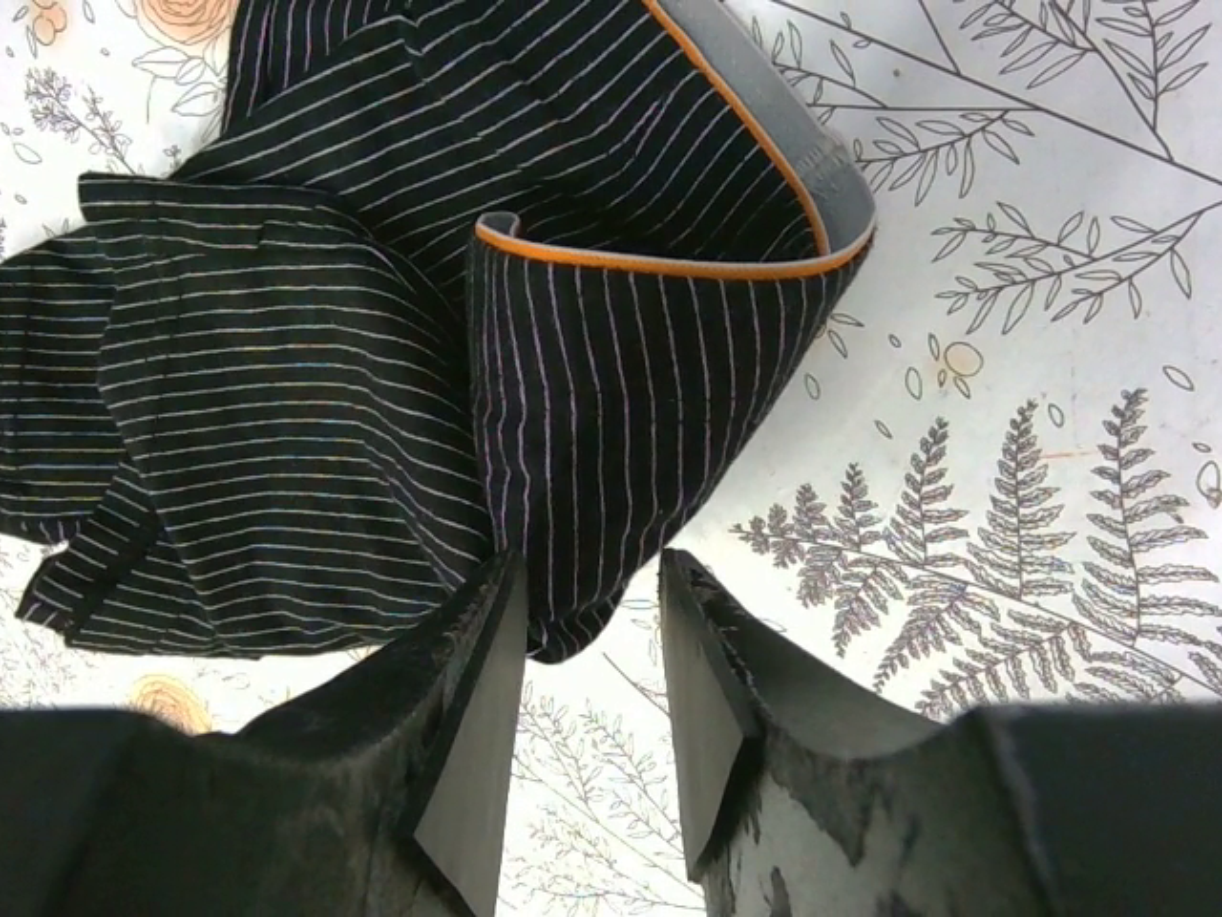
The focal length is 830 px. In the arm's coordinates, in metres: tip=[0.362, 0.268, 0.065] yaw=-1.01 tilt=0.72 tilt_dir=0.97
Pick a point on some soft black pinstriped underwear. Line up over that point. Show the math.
Soft black pinstriped underwear: at (394, 348)
Going straight down, the gripper lands at: (618, 542)
Offset right in the image: about -0.064 m
Offset up in the image: about 0.035 m
Image right, in the arm's axes = (cos(yaw), sin(yaw)) = (cos(-1.01), sin(-1.01)) = (0.532, -0.847)
Image up, in the arm's axes = (-sin(yaw), cos(yaw)) = (0.847, 0.532)
Move = offset right * image right + offset up * image up = -0.064 * (0.532, -0.847) + 0.035 * (0.847, 0.532) = (-0.004, 0.073) m
Target = tip + move = (0.362, 0.268) + (-0.004, 0.073) = (0.358, 0.341) m
Length of the move = sqrt((-0.004)^2 + 0.073^2) = 0.073 m
Lined up to begin with (within 0.02 m)? 0.073 >= 0.02, so no
